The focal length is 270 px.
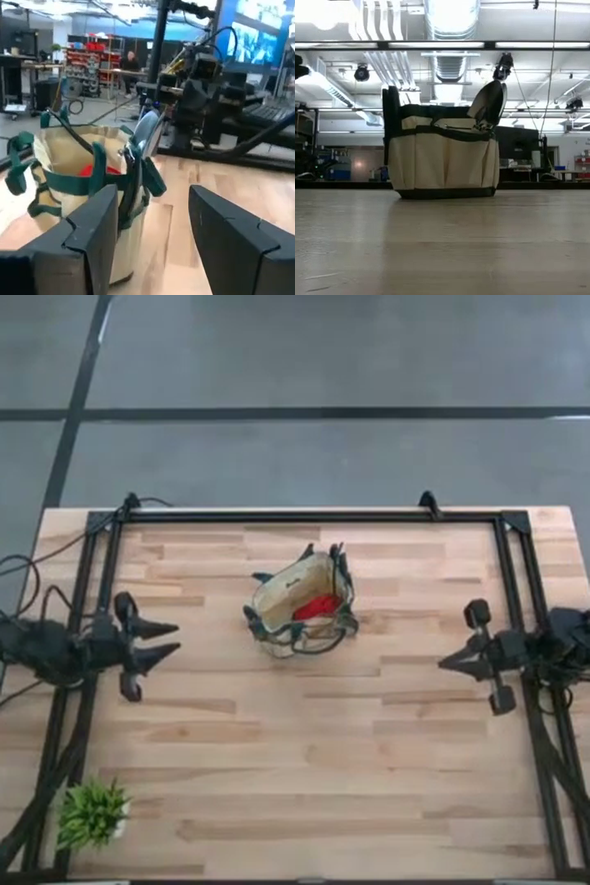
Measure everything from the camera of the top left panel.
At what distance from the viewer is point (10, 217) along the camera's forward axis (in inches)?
15.61

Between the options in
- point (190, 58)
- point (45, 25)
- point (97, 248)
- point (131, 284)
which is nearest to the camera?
point (97, 248)

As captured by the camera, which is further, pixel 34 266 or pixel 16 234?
pixel 16 234

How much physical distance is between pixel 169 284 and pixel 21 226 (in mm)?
222

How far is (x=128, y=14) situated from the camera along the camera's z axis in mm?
4263

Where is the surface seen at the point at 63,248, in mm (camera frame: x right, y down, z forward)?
(-18, 22, 58)

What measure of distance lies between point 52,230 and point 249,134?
2.456 ft

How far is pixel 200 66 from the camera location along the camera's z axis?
0.58 meters

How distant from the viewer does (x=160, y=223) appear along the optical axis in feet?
1.39

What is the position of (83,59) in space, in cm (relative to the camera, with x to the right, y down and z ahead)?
(-102.5, -140.9, 428.8)

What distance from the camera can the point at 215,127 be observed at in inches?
29.21

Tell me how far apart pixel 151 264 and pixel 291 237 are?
0.988 ft

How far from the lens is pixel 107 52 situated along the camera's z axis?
427.7 centimetres

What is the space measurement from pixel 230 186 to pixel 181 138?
0.21 meters

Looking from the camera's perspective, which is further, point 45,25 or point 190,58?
point 45,25

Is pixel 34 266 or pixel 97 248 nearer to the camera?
pixel 34 266

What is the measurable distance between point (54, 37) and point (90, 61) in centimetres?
79.3

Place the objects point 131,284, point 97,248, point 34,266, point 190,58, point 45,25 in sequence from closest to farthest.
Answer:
point 34,266, point 97,248, point 131,284, point 190,58, point 45,25

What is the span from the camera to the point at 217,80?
1.967ft

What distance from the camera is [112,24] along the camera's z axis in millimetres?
4355

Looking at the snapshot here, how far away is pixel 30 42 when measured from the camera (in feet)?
12.43

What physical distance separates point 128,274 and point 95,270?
260mm

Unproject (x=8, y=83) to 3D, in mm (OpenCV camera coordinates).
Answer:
(-1931, -884, 3633)
